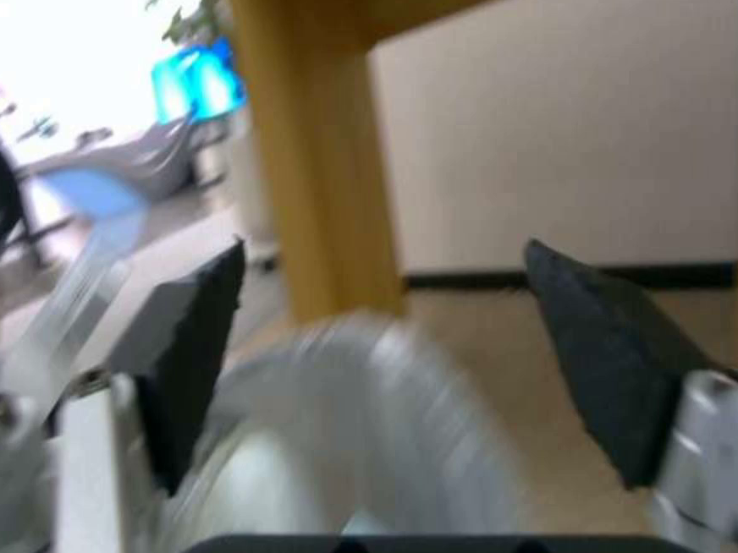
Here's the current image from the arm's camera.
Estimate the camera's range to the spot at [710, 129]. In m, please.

Roughly 0.835 meters.

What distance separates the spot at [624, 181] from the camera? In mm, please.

Roughly 931 millimeters.

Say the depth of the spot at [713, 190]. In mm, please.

Roughly 864 millimeters.

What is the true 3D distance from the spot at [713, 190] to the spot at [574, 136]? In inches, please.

Roughly 11.0 inches.

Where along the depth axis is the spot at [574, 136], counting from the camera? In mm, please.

Roughly 950 millimeters.

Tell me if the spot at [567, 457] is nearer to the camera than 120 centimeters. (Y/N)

Y.

